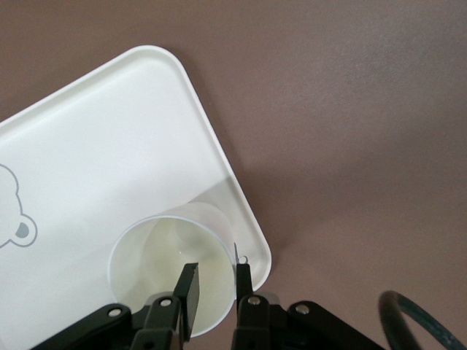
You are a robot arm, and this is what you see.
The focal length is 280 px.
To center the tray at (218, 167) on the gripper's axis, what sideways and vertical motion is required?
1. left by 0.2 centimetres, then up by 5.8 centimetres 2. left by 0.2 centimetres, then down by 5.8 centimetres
1
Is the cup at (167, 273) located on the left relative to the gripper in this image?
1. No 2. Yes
2
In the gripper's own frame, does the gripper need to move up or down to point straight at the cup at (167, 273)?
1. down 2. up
1
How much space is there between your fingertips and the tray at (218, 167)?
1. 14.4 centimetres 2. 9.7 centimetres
2
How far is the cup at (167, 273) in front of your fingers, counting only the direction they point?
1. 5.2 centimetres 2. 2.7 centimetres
1
